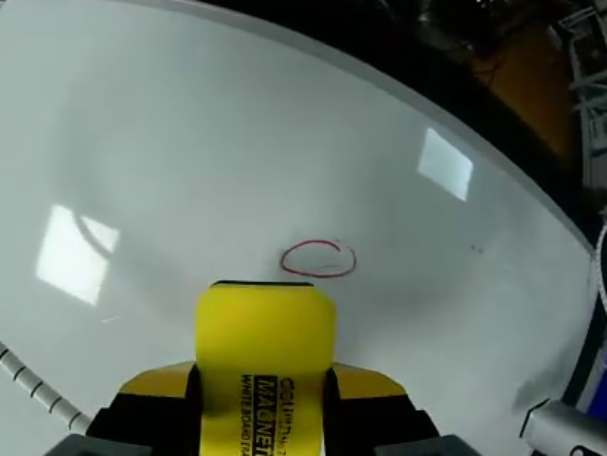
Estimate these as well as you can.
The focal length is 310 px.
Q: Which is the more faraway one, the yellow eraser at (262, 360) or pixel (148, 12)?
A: pixel (148, 12)
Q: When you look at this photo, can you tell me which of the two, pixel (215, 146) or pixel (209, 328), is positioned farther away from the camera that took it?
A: pixel (215, 146)
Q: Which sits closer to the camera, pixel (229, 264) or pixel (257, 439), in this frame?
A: pixel (257, 439)
